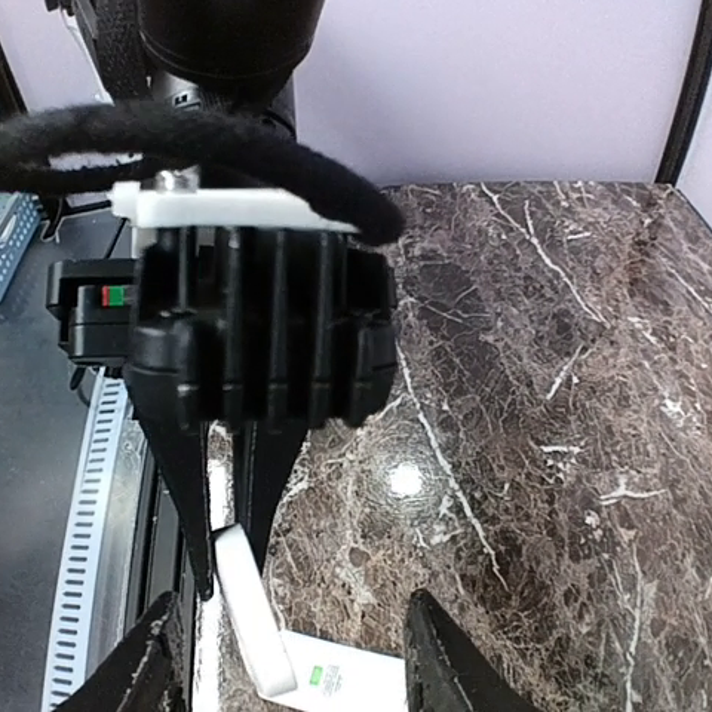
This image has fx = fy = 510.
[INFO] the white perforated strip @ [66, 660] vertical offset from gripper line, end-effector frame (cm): 27.9 down
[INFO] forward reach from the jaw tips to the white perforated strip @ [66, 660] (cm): 13.3
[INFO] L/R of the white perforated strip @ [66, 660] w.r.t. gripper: left
